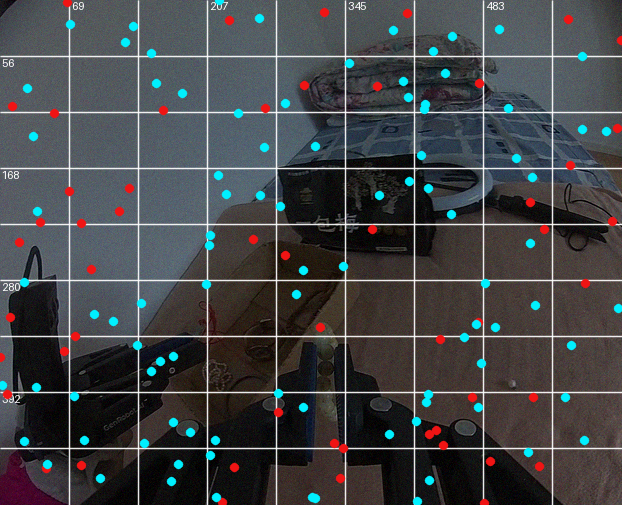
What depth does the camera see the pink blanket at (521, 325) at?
That's 9.7 inches.
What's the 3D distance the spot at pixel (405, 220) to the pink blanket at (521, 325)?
The distance is about 8.2 inches.
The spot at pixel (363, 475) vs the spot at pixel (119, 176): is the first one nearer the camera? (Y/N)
Y
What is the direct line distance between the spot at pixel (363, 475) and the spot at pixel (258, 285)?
That's roughly 12.7 inches.
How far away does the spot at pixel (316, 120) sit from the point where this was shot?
Looks like 45.3 inches.
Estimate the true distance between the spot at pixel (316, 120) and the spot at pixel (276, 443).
Roughly 49.9 inches.
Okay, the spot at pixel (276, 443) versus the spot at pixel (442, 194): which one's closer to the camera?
The spot at pixel (276, 443) is closer to the camera.
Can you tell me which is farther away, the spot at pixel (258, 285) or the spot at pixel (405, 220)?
the spot at pixel (258, 285)
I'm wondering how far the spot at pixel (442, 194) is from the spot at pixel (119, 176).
The distance is about 25.2 inches.
